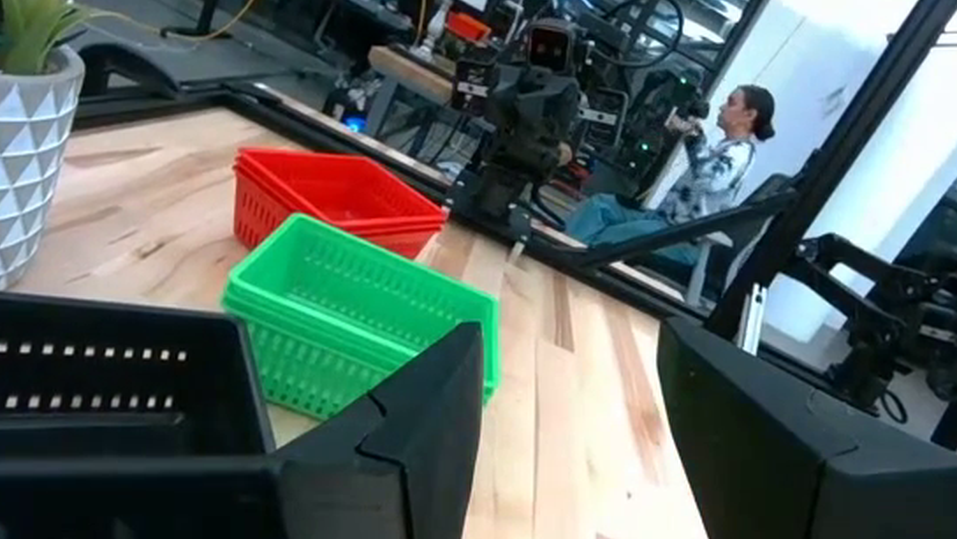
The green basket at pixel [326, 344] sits 221 millimeters from the gripper's fingertips.
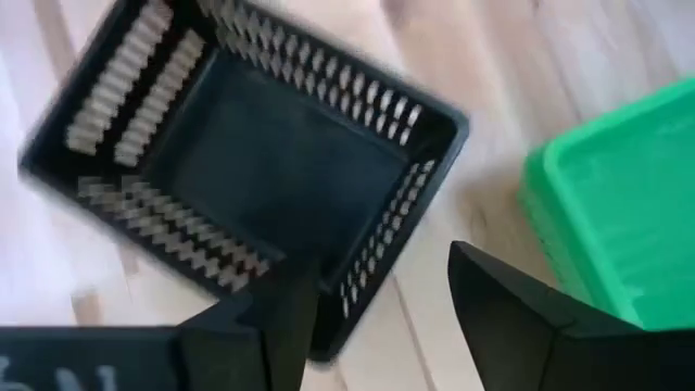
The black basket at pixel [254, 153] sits 118 millimeters from the gripper's fingertips.
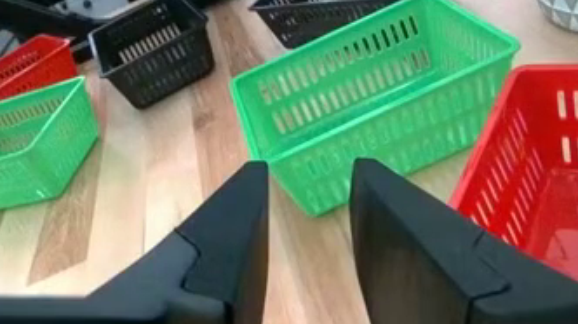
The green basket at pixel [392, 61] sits 322 millimeters from the gripper's fingertips.
